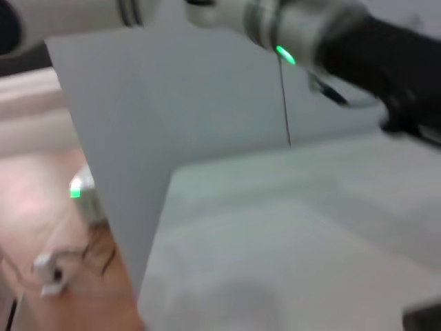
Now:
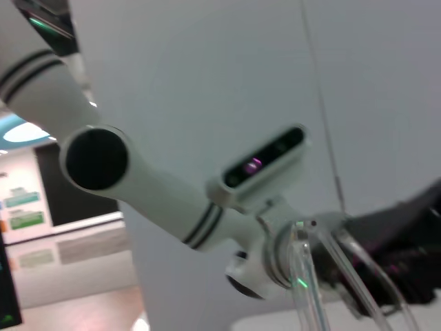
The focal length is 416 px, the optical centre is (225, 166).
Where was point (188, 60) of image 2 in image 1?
out of view
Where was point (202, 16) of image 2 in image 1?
out of view
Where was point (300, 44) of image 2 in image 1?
out of view
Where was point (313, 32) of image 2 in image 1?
out of view
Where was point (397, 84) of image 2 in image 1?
out of view
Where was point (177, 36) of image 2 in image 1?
out of view
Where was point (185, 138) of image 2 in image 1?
out of view
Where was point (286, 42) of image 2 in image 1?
out of view
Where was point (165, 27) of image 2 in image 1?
out of view
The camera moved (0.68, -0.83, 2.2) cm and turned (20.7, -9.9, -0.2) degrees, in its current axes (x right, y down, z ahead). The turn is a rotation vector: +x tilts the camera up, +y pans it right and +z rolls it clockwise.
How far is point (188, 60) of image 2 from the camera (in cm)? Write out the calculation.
In image 1: out of view, so can't triangulate
Depth by eye: about 73.6 cm
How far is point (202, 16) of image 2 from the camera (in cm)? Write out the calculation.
In image 1: out of view, so can't triangulate
Depth by eye: about 72.9 cm
